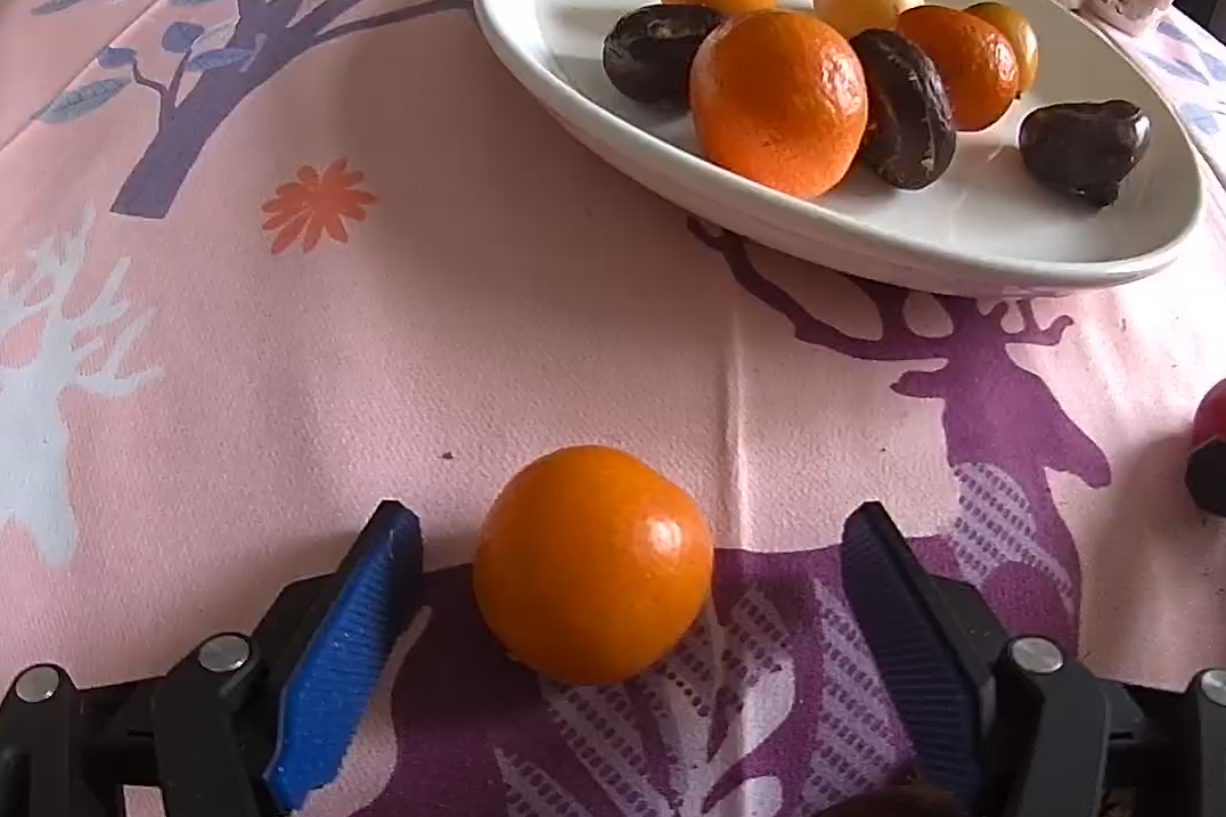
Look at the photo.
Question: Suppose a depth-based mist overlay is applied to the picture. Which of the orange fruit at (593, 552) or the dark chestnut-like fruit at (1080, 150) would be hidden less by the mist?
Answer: the orange fruit

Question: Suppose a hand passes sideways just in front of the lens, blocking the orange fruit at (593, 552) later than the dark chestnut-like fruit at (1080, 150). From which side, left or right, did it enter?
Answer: right

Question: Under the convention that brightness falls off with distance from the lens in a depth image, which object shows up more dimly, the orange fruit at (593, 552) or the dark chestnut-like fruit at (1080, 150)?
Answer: the dark chestnut-like fruit

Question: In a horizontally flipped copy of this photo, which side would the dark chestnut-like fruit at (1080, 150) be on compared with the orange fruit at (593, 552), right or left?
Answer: left

